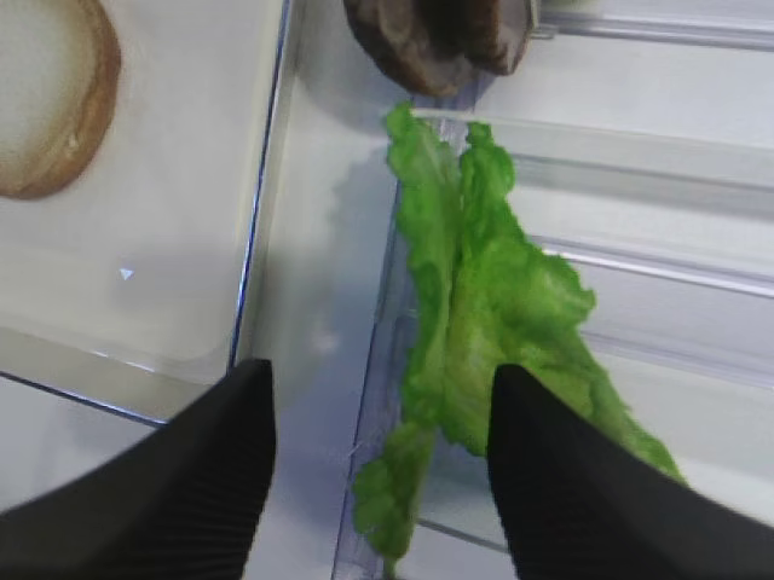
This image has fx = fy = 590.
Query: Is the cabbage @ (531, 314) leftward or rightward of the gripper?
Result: For the cabbage @ (531, 314), it's right.
